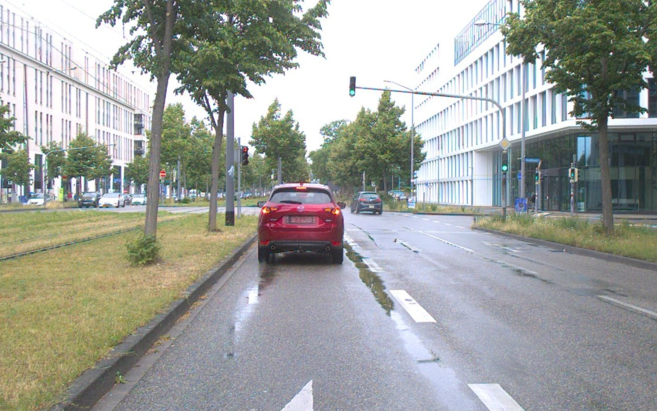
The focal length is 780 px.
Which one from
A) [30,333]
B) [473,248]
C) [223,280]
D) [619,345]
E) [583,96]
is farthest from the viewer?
[583,96]

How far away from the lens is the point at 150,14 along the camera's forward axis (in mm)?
13860

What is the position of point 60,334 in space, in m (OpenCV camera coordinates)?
(-2.46, 1.13, 7.15)

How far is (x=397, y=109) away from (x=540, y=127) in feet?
53.7

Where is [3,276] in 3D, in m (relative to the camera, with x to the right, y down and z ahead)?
(-5.29, 1.11, 12.65)

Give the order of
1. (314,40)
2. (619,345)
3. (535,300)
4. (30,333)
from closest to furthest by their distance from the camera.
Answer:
(30,333), (619,345), (535,300), (314,40)

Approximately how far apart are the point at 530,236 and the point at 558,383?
20.8 m

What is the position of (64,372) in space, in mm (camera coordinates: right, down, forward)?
(-1938, 1167, 5710)

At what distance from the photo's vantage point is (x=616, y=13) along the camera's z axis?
889 inches

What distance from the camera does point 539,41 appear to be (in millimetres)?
22809

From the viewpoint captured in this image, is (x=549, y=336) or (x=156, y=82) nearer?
(x=549, y=336)

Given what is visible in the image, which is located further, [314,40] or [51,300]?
[314,40]

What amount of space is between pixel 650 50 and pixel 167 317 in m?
18.5

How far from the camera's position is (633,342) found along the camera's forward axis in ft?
26.6

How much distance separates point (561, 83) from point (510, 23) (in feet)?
8.45

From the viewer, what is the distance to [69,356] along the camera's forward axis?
6.23 m

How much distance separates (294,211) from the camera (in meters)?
15.8

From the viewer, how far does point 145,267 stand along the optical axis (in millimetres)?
13525

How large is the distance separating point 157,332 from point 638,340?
5.00m

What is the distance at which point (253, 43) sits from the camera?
75.0ft

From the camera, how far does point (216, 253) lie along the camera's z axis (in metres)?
16.1

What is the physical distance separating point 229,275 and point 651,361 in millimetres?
8269

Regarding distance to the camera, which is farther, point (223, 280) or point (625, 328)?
point (223, 280)
